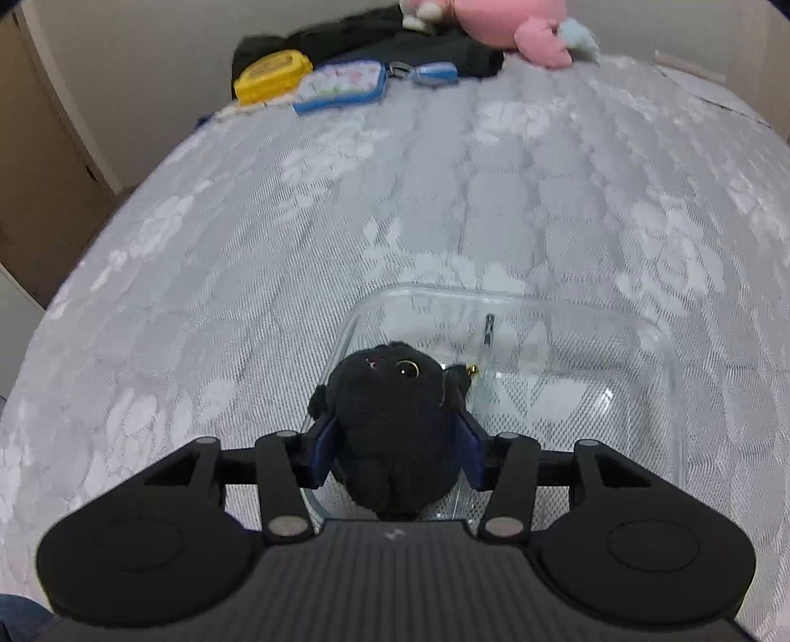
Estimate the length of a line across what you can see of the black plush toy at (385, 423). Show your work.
Physical size ≈ 6.5 cm
Edges: (375, 511), (396, 342)
Size in the image = sqrt((396 - 375)^2 + (511 - 342)^2) = 170 px
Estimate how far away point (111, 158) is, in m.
1.42
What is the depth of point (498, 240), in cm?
29.6
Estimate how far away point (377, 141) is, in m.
0.42
